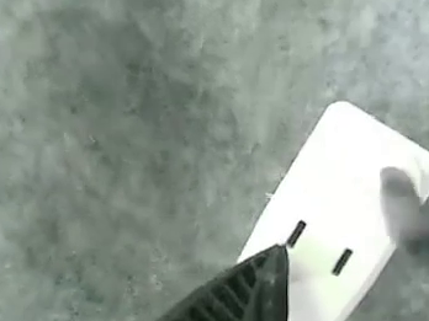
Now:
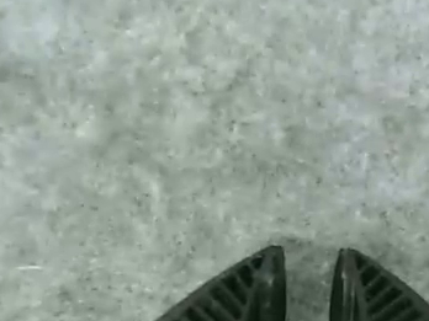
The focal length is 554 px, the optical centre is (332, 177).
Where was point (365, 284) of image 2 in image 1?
on the gripper
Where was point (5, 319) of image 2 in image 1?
out of view
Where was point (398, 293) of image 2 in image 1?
on the gripper
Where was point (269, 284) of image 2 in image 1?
on the gripper
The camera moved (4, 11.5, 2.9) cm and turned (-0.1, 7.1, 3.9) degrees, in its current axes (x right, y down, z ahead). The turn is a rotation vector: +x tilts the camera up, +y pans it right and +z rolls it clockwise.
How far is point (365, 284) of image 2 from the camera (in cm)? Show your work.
In image 1: it moves with the camera, so can't triangulate
Depth by eye ≈ 11.4 cm
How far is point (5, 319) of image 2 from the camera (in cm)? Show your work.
In image 1: out of view, so can't triangulate
Depth by eye ≈ 12.0 cm
